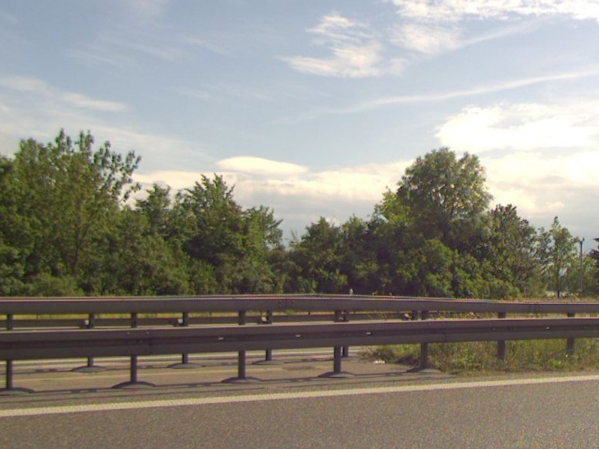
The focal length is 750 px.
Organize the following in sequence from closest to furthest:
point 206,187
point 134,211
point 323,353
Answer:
point 323,353 → point 134,211 → point 206,187

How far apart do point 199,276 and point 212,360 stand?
24432 mm

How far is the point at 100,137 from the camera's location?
121ft

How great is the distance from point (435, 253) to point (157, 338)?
3070 cm

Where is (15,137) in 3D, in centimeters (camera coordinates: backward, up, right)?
(-3401, 349, -1192)

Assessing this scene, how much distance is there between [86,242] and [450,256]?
60.4 feet

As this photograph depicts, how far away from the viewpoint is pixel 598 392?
8.12m

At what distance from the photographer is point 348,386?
346 inches

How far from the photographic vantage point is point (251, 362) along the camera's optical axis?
11.2 meters

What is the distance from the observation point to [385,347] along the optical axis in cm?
1216

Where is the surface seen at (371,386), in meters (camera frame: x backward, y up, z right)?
(-8.60, -1.81, 0.84)

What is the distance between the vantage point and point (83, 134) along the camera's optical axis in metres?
36.1

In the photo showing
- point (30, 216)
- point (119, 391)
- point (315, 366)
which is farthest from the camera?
point (30, 216)

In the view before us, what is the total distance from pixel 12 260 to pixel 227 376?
950 inches

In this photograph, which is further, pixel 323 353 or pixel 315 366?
pixel 323 353

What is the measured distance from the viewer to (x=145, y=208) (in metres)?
39.9

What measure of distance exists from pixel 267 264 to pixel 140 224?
6.25m

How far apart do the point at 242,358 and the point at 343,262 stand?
26.6 metres

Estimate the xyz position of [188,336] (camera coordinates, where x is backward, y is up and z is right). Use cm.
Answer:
(-931, -131, -133)

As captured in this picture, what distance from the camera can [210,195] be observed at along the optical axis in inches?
1893

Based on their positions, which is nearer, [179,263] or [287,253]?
[179,263]

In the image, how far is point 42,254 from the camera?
35.0m
